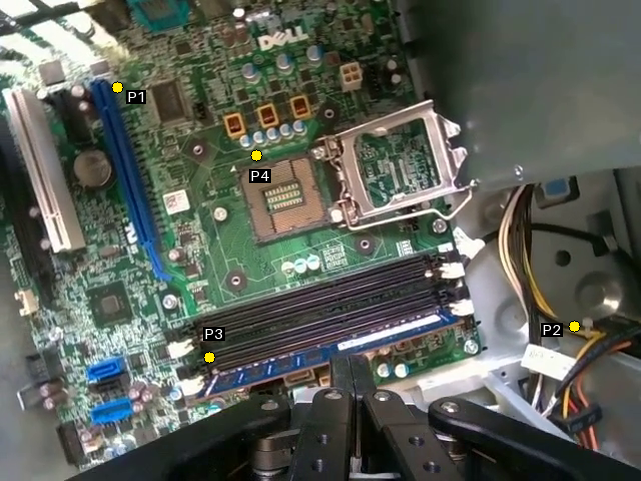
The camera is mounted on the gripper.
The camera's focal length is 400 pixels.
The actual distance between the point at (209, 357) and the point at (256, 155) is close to 114 millimetres.
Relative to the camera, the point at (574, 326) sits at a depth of 215 millimetres.
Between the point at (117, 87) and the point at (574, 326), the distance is 282 millimetres.
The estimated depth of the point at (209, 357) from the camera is 217 millimetres.
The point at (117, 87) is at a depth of 215 millimetres.
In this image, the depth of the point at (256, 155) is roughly 219 millimetres.
